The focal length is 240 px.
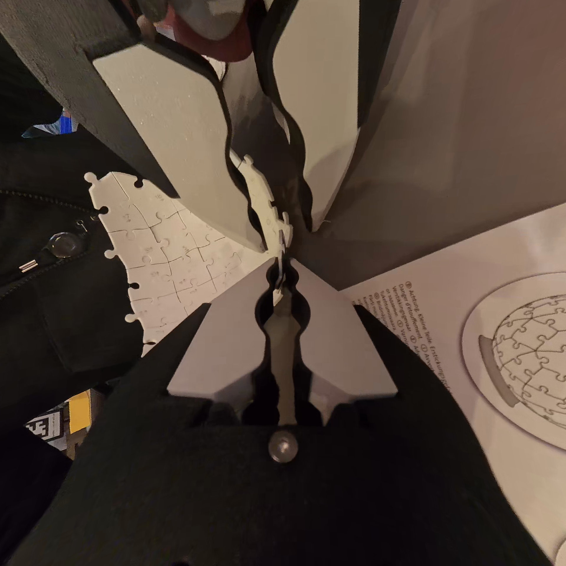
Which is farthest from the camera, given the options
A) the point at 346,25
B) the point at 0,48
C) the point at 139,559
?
the point at 0,48

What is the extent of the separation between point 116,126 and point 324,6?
6.5 cm

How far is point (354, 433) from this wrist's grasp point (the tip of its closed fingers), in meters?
0.112

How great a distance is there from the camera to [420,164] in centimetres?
9.8

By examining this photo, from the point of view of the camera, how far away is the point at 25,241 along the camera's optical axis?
24.8 cm

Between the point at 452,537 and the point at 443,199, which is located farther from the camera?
the point at 443,199

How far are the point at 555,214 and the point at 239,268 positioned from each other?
15.3 centimetres

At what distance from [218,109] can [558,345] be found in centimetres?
12.4

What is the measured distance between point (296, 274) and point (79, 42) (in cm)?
9.7

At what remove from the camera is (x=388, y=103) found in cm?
10.7

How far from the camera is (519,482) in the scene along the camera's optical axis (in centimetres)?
7.6

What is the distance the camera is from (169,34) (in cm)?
20.3

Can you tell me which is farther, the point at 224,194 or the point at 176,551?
the point at 224,194

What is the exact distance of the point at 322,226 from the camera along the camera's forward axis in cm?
13.6

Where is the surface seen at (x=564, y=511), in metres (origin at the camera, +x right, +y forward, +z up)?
(0.082, 0.069, -0.067)

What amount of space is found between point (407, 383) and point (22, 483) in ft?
1.304

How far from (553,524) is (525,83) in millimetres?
136

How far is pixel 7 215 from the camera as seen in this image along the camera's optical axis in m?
0.241

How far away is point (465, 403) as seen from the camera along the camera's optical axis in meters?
0.087

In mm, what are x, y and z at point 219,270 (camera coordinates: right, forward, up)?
(-48, 178, 9)

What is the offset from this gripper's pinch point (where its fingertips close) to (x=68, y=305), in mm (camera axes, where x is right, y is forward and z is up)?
(-238, 111, -40)

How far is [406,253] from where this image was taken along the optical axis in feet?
0.338

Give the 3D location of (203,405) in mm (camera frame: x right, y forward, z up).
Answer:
(-20, 61, -31)

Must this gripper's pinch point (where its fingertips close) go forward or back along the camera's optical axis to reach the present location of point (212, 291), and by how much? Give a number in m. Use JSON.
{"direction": "forward", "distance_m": 0.027}

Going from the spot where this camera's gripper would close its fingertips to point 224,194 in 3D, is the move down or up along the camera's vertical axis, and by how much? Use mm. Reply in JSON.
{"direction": "up", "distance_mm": 20}

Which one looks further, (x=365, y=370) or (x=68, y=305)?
(x=68, y=305)

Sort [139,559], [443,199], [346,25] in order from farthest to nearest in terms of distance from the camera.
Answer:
[443,199] → [346,25] → [139,559]
